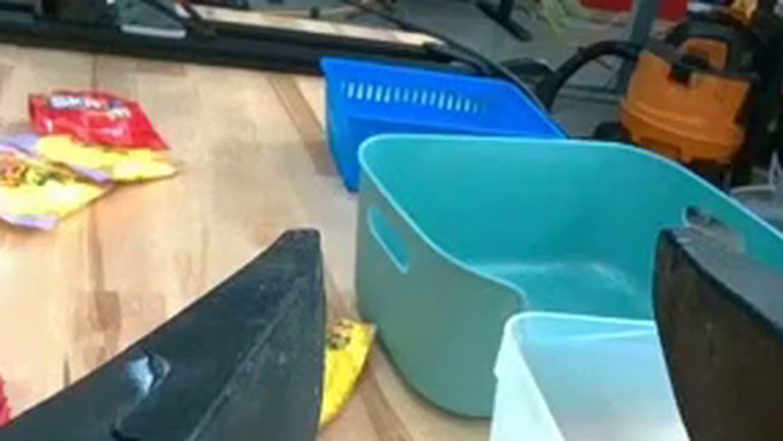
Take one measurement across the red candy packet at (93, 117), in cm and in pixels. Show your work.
True span ≈ 7.2 cm
Opposite edges: (30, 114), (147, 121)
Span in the image = √((147 - 30)² + (121 - 114)²) = 117 px
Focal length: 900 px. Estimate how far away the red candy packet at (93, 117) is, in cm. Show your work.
Depth = focal length × true span / span in the image = 900 × 7.2 / 117 = 55.4 cm
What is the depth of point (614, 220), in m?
0.53
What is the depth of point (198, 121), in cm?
62.8
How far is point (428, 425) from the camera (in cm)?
37.7
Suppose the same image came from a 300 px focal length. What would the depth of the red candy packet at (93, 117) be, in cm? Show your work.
Depth = focal length × true span / span in the image = 300 × 7.2 / 117 = 18.5 cm
